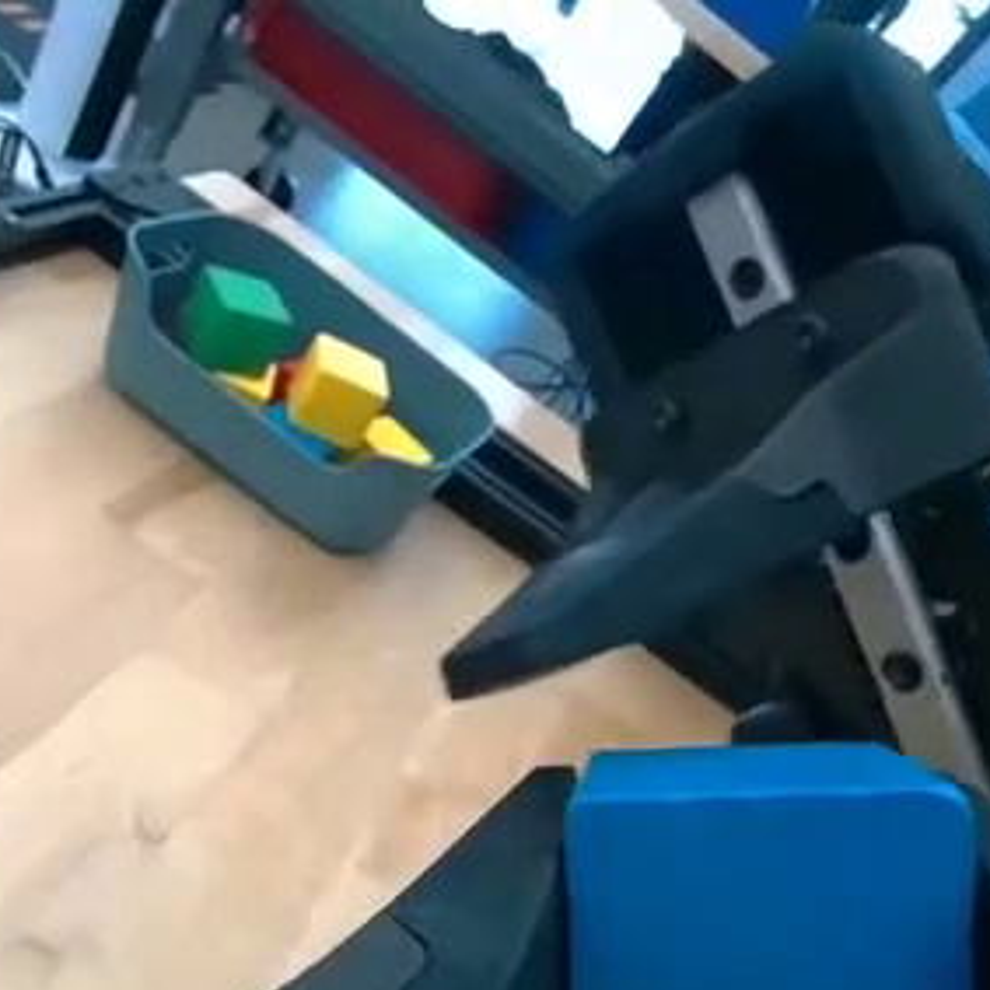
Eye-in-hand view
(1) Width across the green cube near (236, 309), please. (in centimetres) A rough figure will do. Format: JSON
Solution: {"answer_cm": 4}
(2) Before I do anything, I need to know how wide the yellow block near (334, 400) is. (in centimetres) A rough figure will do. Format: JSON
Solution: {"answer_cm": 4}
